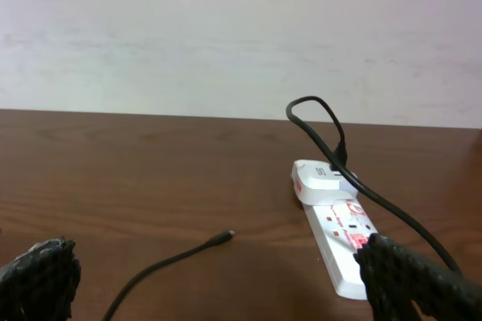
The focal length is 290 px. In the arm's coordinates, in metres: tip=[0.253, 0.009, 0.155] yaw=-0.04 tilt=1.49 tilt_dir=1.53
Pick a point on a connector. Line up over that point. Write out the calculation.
Connector: at (226, 235)
Spot straight below the gripper: below the image
Error right in the image: about 0.016 m
Error up in the image: about 0.169 m
Image right, in the arm's axes = (cos(yaw), sin(yaw)) = (cos(-0.04), sin(-0.04)) = (0.999, -0.040)
Image up, in the arm's axes = (-sin(yaw), cos(yaw)) = (0.040, 0.999)
Move = error right * image right + error up * image up = 0.016 * (0.999, -0.040) + 0.169 * (0.040, 0.999) = (0.023, 0.168) m
Goal = tip + move = (0.253, 0.009) + (0.023, 0.168) = (0.276, 0.177) m
Length of the move = sqrt(0.023^2 + 0.168^2) = 0.170 m
Already lined up (within 0.02 m)? 0.170 >= 0.02, so no
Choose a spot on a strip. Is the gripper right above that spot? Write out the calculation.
Strip: at (335, 222)
Spot straight below the gripper: below the image
Error right in the image: about 0.130 m
Error up in the image: about 0.169 m
Image right, in the arm's axes = (cos(yaw), sin(yaw)) = (cos(-0.04), sin(-0.04)) = (0.999, -0.040)
Image up, in the arm's axes = (-sin(yaw), cos(yaw)) = (0.040, 0.999)
Move = error right * image right + error up * image up = 0.130 * (0.999, -0.040) + 0.169 * (0.040, 0.999) = (0.137, 0.164) m
Goal = tip + move = (0.253, 0.009) + (0.137, 0.164) = (0.390, 0.173) m
Length of the move = sqrt(0.137^2 + 0.164^2) = 0.214 m
Lined up (within 0.02 m)? 0.214 >= 0.02, so no
